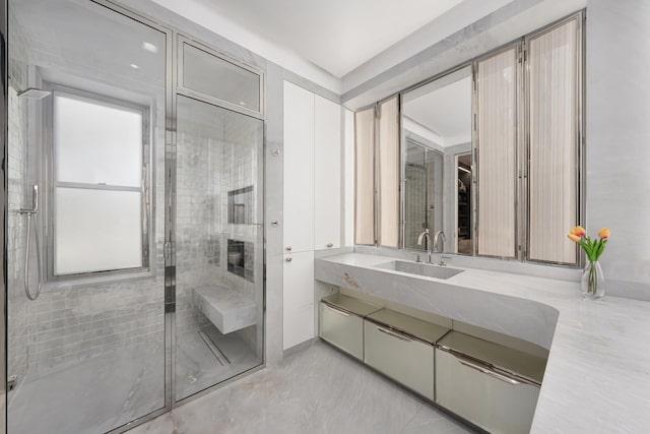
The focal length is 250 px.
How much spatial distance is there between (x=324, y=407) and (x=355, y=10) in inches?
109

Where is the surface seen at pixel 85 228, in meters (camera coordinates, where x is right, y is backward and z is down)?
(-1.36, -1.43, 0.06)

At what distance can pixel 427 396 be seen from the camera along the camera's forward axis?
1697mm

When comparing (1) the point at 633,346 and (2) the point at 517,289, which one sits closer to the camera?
(1) the point at 633,346

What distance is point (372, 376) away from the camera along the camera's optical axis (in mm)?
2035

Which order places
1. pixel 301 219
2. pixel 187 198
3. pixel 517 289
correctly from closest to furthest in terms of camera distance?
pixel 517 289 < pixel 187 198 < pixel 301 219

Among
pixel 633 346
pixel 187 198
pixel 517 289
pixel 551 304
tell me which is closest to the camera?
pixel 633 346

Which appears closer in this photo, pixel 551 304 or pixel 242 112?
pixel 551 304

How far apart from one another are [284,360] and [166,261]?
1329 millimetres

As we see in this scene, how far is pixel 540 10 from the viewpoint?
1.50 metres

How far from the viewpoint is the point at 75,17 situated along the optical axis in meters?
1.37

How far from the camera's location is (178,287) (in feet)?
5.63

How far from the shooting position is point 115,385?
5.01 feet

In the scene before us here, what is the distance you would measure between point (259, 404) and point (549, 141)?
2.61m

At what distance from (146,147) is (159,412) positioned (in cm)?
170

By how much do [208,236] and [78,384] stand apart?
105 centimetres

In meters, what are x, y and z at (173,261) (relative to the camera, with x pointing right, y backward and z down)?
(-1.02, -1.70, 0.30)

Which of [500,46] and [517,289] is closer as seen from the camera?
[517,289]

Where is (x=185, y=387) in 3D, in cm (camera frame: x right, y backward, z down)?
(-96, -174, 118)

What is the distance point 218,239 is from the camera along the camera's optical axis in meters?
1.90

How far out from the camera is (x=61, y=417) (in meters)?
1.38

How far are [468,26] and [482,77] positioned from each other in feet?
1.21

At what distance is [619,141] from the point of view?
4.21ft
